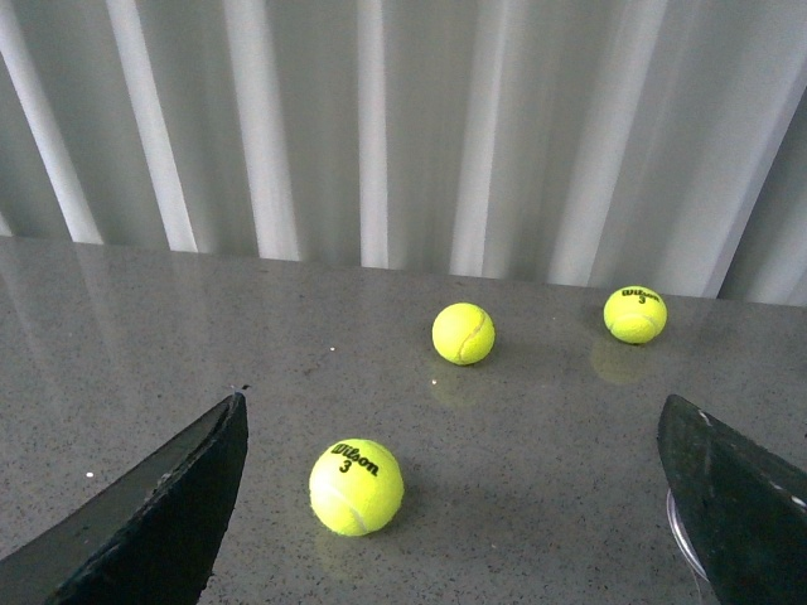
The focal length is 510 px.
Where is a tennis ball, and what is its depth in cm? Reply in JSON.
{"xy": [357, 482], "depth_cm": 34.9}
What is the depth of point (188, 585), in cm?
7.9
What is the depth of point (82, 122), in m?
0.704
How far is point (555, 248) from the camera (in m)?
0.708
